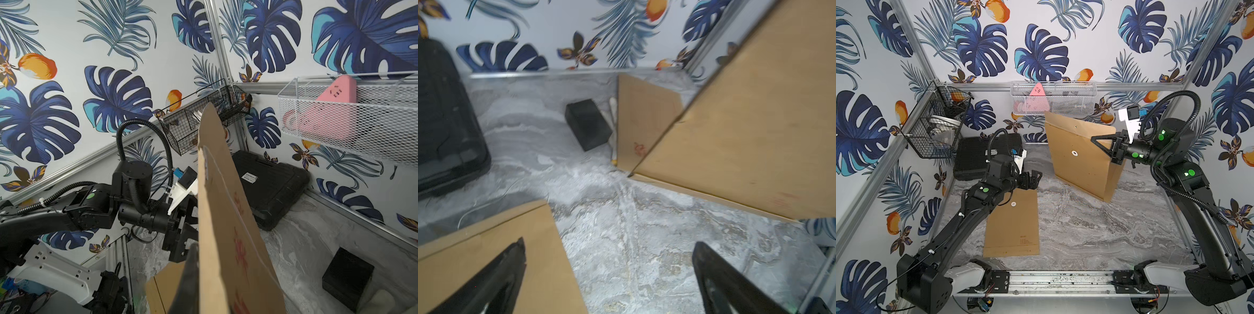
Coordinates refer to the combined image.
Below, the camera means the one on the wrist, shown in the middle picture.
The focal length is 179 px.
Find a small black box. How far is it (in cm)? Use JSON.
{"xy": [588, 122], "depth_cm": 42.2}
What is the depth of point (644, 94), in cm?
60.7
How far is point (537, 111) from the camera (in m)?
0.440
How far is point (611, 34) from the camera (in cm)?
48.6
